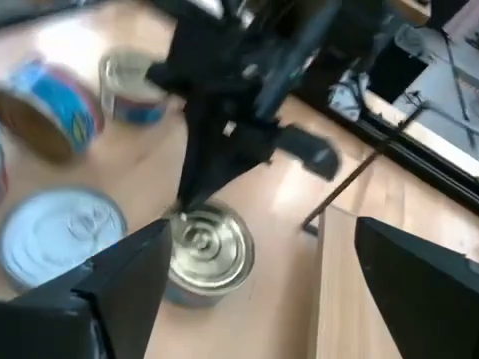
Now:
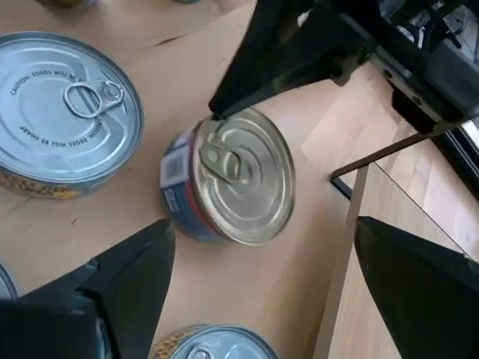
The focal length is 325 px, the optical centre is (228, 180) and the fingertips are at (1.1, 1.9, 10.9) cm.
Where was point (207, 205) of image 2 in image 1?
[179, 276]
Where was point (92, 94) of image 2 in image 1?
[88, 219]
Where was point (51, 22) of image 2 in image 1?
[54, 174]
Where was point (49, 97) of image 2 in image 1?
[58, 230]
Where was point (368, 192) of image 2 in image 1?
[329, 231]
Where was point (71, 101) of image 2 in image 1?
[74, 228]
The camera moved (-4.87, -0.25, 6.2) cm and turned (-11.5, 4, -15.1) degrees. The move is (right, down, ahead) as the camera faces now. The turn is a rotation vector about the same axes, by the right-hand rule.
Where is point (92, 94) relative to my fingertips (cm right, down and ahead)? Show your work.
Same point in image 1: (88, 219)
Lens distortion: small
Without the rotation = (88, 219) rotated by (11.5, -4, 15.1) degrees = (62, 112)
Shift in x = 62 - 92 = -30 px
Pixels from centre = 62 - 228 = -166 px
Depth = (focal length * move right - pixels from centre * move ahead) / shift = (325 * (-4.87) - (-166) * 6.2) / (-30) = (-1582.75 - (-1029.2)) / (-30) = -553.55 / (-30) = 18.5 cm
Right of the camera = (x - centre x) * depth / focal length = (92 - 228) * 18.5 / 325 = -7.7 cm
Down from the camera = (y - centre y) * depth / focal length = (94 - 180) * 18.5 / 325 = -4.9 cm
From the fingertips = (right, down, depth) - fingertips = (-7.7, -4.9, 18.5) - (1.1, 1.9, 10.9) = (-8.8, -6.8, 7.6) cm
Between the fingers? no
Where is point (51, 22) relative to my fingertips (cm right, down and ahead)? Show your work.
Same point in image 1: (54, 174)
Lens distortion: small
Without the rotation = (54, 174) rotated by (11.5, -4, 15.1) degrees = (33, 54)
Shift in y = 54 - 22 = 32 px
Pixels from centre = 54 - 180 = -126 px
Depth = (focal length * move down - pixels from centre * move ahead) / shift = (325 * (-0.25) - (-126) * 6.2) / 32 = (-81.25 - (-781.2)) / 32 = 699.95 / 32 = 21.9 cm
Right of the camera ~ -12.0 cm
Down from the camera ~ -10.8 cm
From the fingertips = (right, down, depth) - fingertips = (-12.0, -10.8, 21.9) - (1.1, 1.9, 10.9) = (-13.1, -12.7, 11.0) cm
Between the fingers? no
